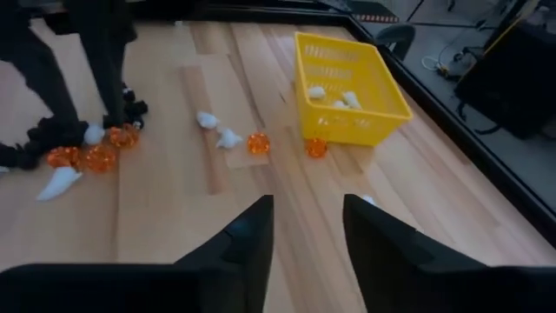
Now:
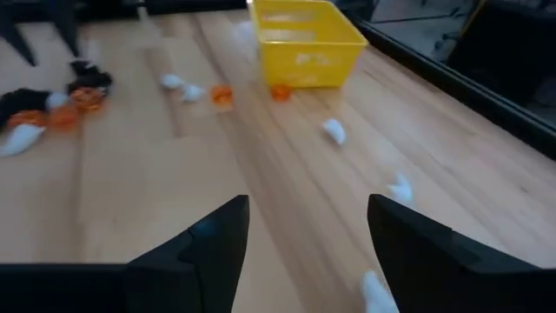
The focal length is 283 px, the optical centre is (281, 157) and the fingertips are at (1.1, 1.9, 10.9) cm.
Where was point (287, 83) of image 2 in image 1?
[322, 138]
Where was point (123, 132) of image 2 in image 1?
[159, 181]
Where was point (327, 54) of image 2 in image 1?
[369, 121]
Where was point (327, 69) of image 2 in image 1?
[366, 132]
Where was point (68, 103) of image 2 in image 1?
[104, 141]
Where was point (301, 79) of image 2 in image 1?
[337, 136]
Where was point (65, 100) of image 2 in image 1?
[102, 136]
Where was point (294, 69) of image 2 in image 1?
[333, 128]
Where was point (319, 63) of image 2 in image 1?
[359, 126]
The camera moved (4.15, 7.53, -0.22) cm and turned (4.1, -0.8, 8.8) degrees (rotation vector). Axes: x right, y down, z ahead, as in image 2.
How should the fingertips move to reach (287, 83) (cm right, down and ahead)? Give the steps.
In image 1: (322, 138)
Lens distortion: small
Without the rotation = (322, 138) rotated by (-4.1, 0.8, -8.8) degrees = (324, 152)
Parallax in y = 152 - 83 = 69 px
Pixels from centre = 152 - 157 = -5 px
Depth = (focal length · move down - pixels from centre · move ahead) / parallax = (283 · 7.53 - (-5) · (-0.22)) / 69 = (2130.99 - 1.1) / 69 = 2129.89 / 69 = 30.9 cm
Right of the camera = (x - centre x) · depth / focal length = (287 - 281) · 30.9 / 283 = 0.7 cm
Down from the camera = (y - centre y) · depth / focal length = (83 - 157) · 30.9 / 283 = -8.1 cm
From the fingertips = (right, down, depth) - fingertips = (0.7, -8.1, 30.9) - (1.1, 1.9, 10.9) = (-0.4, -10.0, 20.0) cm
Between the fingers? no
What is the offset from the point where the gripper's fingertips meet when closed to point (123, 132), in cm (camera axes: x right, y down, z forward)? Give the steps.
In image 1: (159, 181)
Lens distortion: small
Without the rotation = (159, 181) rotated by (-4.1, 0.8, -8.8) degrees = (169, 220)
Parallax in y = 220 - 132 = 88 px
Pixels from centre = 220 - 157 = 63 px
Depth = (focal length · move down - pixels from centre · move ahead) / parallax = (283 · 7.53 - 63 · (-0.22)) / 88 = (2130.99 - (-13.86)) / 88 = 2144.85 / 88 = 24.4 cm
Right of the camera = (x - centre x) · depth / focal length = (123 - 281) · 24.4 / 283 = -13.6 cm
Down from the camera = (y - centre y) · depth / focal length = (132 - 157) · 24.4 / 283 = -2.2 cm
From the fingertips = (right, down, depth) - fingertips = (-13.6, -2.2, 24.4) - (1.1, 1.9, 10.9) = (-14.7, -4.1, 13.5) cm
Between the fingers? no
